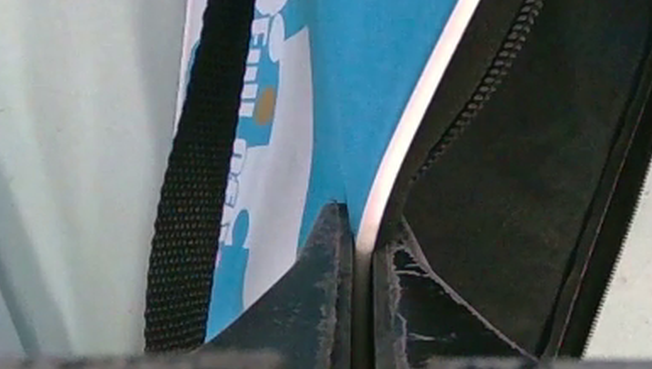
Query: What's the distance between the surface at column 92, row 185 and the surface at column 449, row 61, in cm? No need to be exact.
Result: 20 cm.
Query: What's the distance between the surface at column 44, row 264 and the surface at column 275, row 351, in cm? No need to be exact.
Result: 22 cm.
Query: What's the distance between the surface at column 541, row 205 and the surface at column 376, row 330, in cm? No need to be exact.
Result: 21 cm.
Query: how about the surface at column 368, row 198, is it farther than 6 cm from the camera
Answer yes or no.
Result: Yes.
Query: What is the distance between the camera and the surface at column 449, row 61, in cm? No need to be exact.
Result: 11 cm.
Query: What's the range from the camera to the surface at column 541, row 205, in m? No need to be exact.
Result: 0.28 m.
